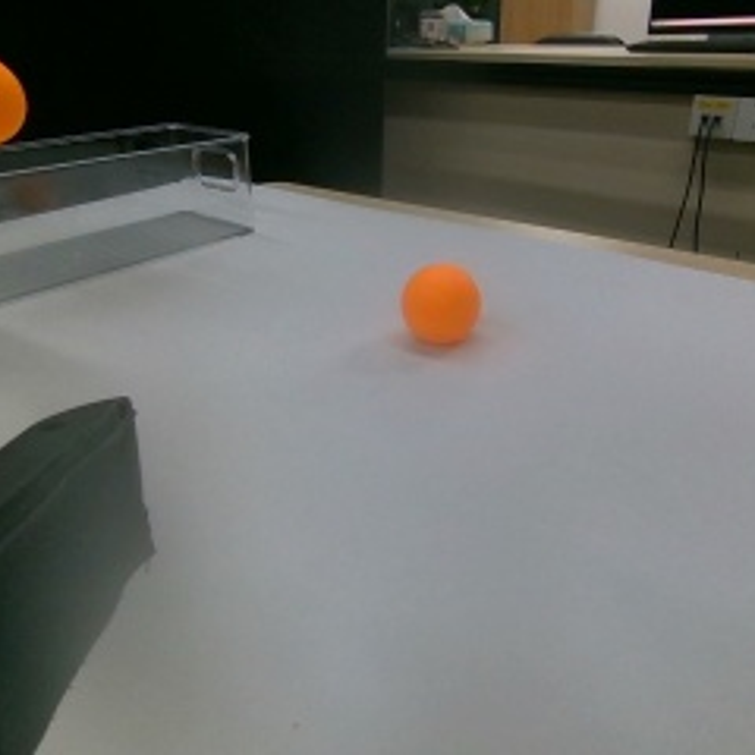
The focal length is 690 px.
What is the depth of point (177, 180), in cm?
46.2
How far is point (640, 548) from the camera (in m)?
0.21
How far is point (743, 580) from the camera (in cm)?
20.0
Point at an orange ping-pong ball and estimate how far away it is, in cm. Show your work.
Pixel: (441, 294)
Endpoints: (440, 262), (440, 344)
Apparent size = 344 − 262 = 82 px
Real size ≈ 4.0 cm
Depth = focal length × real size / apparent size = 690 × 4.0 / 82 = 33.7 cm
